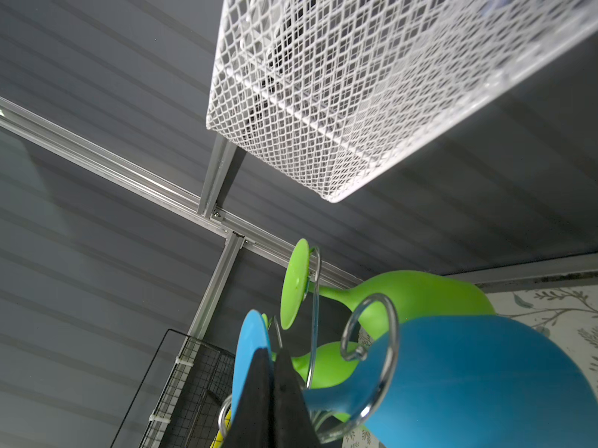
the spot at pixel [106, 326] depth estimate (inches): 18
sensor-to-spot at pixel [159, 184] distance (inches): 21
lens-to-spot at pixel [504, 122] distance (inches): 10
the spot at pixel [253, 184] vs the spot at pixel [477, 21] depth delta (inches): 14
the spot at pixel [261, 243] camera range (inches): 24
